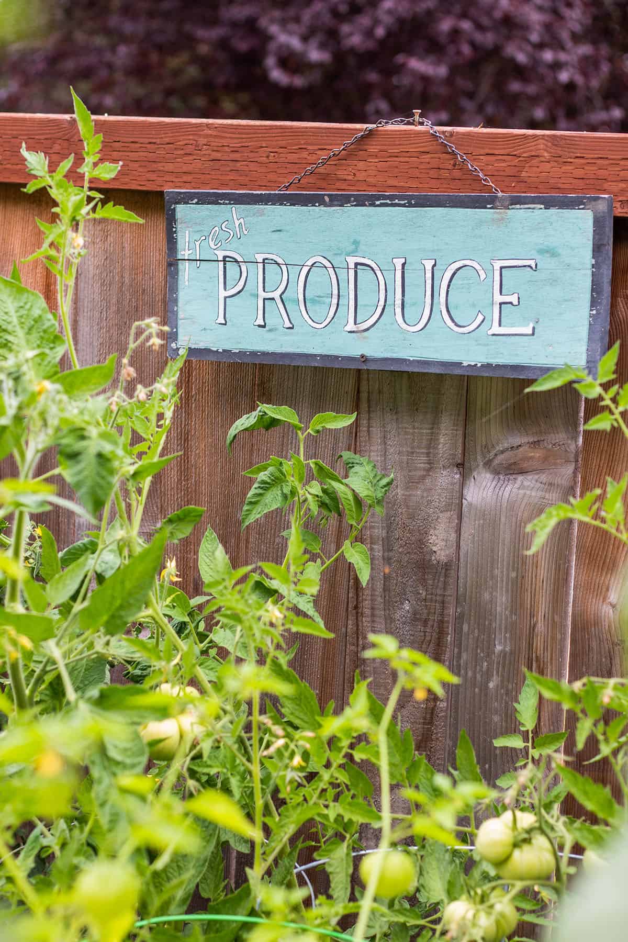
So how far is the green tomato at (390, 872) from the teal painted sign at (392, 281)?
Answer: About 0.80 meters.
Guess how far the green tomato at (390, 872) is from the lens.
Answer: About 1.11 meters.
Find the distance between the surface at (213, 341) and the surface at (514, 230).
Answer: About 0.43 meters.
